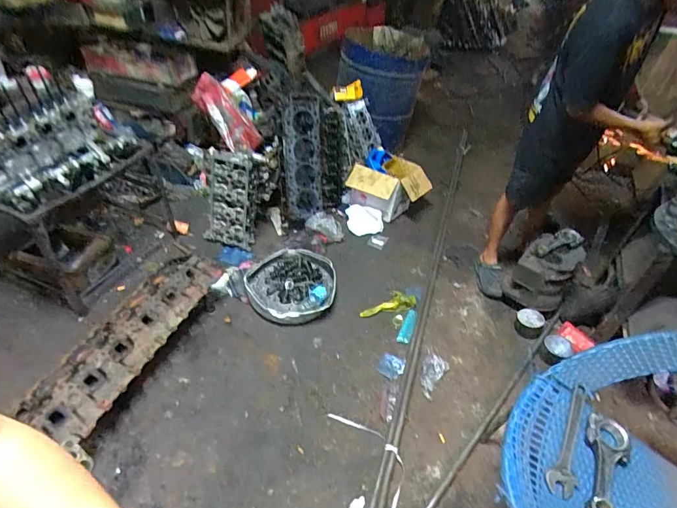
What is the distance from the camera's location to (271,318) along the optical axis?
69.70 inches

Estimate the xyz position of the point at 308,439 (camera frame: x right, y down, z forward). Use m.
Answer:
(-0.106, 0.666, 1.444)

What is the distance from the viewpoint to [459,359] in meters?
1.751

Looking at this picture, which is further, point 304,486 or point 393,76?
point 393,76

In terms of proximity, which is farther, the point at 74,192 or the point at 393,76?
the point at 393,76

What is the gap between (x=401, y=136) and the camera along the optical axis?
2742 mm

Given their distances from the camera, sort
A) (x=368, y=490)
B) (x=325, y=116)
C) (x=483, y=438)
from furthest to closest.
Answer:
(x=325, y=116) → (x=483, y=438) → (x=368, y=490)

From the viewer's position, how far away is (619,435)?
102.4 cm

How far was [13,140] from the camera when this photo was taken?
4.864ft

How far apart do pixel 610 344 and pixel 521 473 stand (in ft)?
1.534

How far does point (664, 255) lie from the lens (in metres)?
1.442

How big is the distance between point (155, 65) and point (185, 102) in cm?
26.9

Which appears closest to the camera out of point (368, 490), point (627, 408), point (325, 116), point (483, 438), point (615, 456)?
point (615, 456)

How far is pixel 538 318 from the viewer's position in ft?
6.046

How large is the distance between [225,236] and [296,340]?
72.6 cm

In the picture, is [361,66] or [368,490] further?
[361,66]

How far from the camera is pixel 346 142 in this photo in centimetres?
257.0

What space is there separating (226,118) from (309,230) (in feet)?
2.533

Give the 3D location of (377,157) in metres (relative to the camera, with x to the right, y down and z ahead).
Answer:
(0.248, -0.611, 2.539)

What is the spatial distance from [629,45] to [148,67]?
2.341 metres

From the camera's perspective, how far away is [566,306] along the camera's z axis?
202.1cm

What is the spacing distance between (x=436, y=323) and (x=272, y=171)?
1.124 m

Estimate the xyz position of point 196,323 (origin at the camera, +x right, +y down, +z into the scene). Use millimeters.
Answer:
(-617, 301, 1749)
